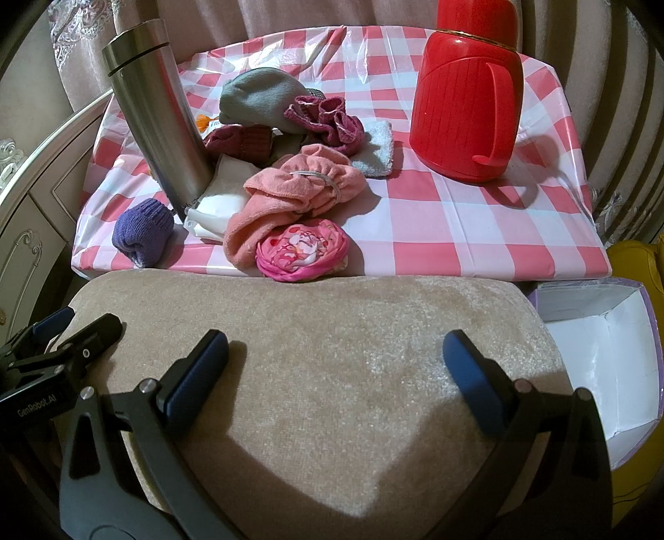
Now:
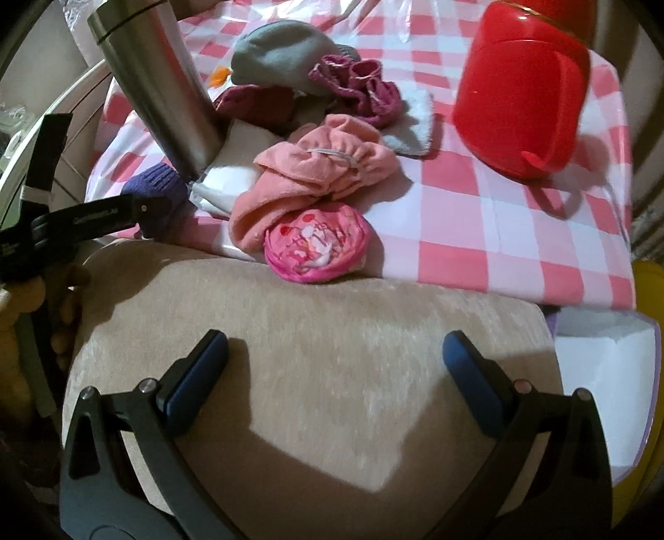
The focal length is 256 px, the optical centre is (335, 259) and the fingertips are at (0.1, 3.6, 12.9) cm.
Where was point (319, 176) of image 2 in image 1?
[301, 192]
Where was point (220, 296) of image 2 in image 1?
[221, 300]
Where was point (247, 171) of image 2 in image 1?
[236, 198]
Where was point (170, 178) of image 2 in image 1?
[164, 210]
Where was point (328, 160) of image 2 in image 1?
[307, 180]
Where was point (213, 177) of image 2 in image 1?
[206, 204]
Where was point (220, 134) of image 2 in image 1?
[210, 168]
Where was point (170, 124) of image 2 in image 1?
[167, 158]
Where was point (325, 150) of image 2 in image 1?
[304, 171]
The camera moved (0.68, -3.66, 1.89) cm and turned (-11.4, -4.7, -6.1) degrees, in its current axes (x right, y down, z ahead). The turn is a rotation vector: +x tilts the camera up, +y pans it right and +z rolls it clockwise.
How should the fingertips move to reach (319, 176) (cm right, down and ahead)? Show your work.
Match in image 1: (301, 192)
Lens distortion: small
Without the rotation = (301, 192) rotated by (11.4, 4.7, 6.1) degrees = (331, 132)
Shift in y = 132 - 176 = -44 px
Pixels from centre = 132 - 259 = -127 px
Depth = (focal length · move down - pixels from centre · move ahead) / shift = (256 · (-3.66) - (-127) · 1.89) / (-44) = (-936.96 - (-240.03)) / (-44) = -696.93 / (-44) = 15.8 cm
Right of the camera ≈ -1.0 cm
Down from the camera ≈ -5.4 cm
Offset = (right, down, depth) - fingertips = (-1.0, -5.4, 15.8) - (0.1, 3.6, 12.9) = (-1.1, -9.0, 2.9) cm
Between the fingers? no
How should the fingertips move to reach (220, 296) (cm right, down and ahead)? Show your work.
Match in image 1: (221, 300)
Lens distortion: small
Without the rotation = (221, 300) rotated by (11.4, 4.7, 6.1) degrees = (245, 238)
Shift in y = 238 - 296 = -58 px
Pixels from centre = 238 - 259 = -21 px
Depth = (focal length · move down - pixels from centre · move ahead) / shift = (256 · (-3.66) - (-21) · 1.89) / (-58) = (-936.96 - (-39.69)) / (-58) = -897.27 / (-58) = 15.5 cm
Right of the camera ≈ -7.6 cm
Down from the camera ≈ 2.4 cm
Offset = (right, down, depth) - fingertips = (-7.6, 2.4, 15.5) - (0.1, 3.6, 12.9) = (-7.7, -1.2, 2.6) cm
Between the fingers? no
